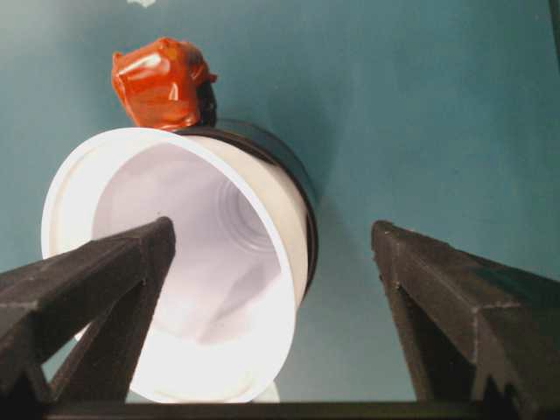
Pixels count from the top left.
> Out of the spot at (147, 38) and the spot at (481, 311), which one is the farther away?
the spot at (147, 38)
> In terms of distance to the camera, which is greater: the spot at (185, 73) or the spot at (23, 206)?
the spot at (23, 206)
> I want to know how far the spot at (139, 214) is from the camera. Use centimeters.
17.6 centimeters
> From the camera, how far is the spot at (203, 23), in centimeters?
21.5 centimeters
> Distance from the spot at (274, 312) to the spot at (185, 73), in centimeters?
8.0 centimeters
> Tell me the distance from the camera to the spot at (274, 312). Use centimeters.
18.1 centimeters
